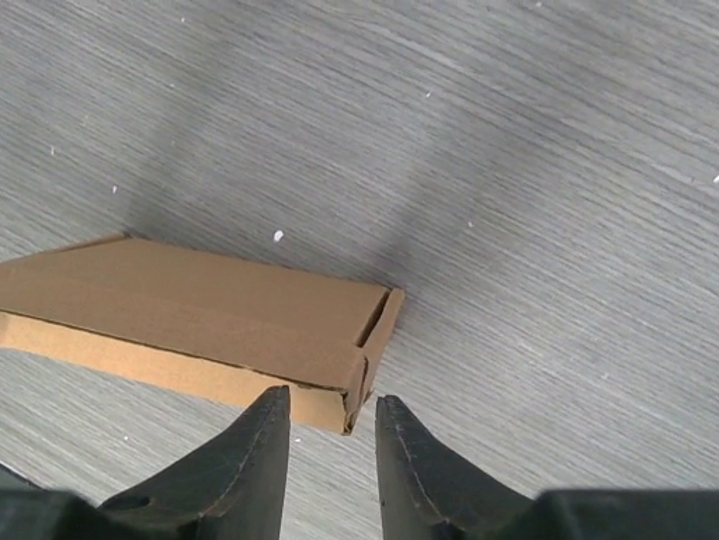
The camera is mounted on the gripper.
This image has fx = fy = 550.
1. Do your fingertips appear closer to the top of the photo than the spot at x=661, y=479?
yes
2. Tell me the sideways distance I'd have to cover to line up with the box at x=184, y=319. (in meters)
left: 0.044 m
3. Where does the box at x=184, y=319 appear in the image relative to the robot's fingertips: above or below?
above
